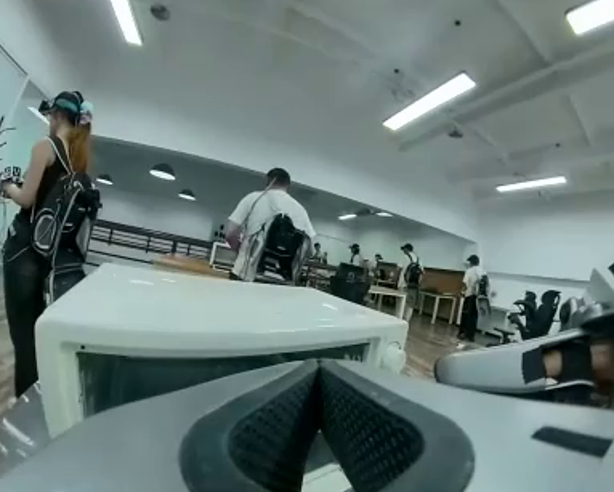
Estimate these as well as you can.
Prompt: Depth comparison between pixel column 420, row 145 and pixel column 307, row 367: which is farther? Answer in a sentence.
Response: It would be pixel column 420, row 145.

Prompt: From the camera, how far is pixel column 484, row 204? Answer in feet. Answer in a sentence.
Response: It's about 17.0 feet away.

Prompt: Where in the image can you see the oven?
Response: column 228, row 306

